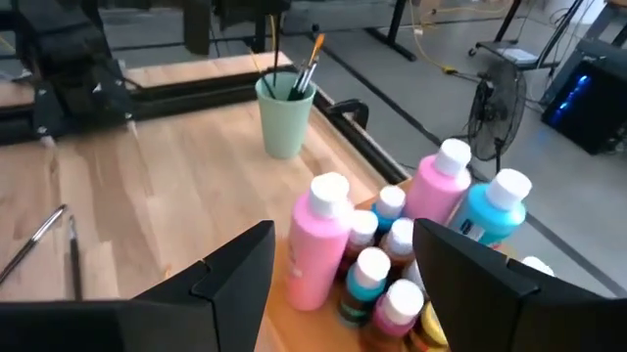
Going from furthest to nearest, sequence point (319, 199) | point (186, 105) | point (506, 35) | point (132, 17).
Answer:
point (506, 35)
point (132, 17)
point (186, 105)
point (319, 199)

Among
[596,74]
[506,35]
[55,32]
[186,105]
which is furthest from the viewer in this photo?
[506,35]

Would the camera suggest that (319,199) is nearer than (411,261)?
Yes

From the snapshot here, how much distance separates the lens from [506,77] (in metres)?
1.63

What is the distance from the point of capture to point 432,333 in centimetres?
25.6

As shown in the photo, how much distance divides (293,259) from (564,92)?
2.79 m

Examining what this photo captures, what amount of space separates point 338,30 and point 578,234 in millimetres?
2711

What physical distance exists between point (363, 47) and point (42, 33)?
2981 mm

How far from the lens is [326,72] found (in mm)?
2564

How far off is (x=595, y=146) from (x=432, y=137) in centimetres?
116.9

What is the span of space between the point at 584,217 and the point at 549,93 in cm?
133.9

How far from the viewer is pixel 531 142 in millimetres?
2208

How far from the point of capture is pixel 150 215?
1.261ft

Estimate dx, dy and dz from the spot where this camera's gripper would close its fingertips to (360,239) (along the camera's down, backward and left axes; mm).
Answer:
(38, -177, -26)

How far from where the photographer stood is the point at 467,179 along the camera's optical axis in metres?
0.29

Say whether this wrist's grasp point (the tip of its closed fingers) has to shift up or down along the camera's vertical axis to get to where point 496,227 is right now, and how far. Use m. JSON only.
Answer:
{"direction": "down", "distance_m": 0.025}

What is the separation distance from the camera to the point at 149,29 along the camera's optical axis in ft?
9.11

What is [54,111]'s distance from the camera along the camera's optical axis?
1.504ft

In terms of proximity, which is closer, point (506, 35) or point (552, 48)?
point (552, 48)

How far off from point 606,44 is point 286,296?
2.93 metres

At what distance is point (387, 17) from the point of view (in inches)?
146.32

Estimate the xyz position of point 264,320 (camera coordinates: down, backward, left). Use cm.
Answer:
(14.3, -31.4, 5.6)

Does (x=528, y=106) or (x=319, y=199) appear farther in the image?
(x=528, y=106)

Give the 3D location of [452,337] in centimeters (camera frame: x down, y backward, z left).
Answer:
(4.2, -8.2, -3.5)

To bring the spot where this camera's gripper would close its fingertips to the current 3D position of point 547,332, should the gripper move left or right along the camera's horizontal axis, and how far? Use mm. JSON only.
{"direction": "right", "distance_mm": 27}

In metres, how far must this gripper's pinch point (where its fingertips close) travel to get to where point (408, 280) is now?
0.19

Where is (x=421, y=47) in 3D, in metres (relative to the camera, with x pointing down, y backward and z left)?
(-1.323, -3.239, -1.044)
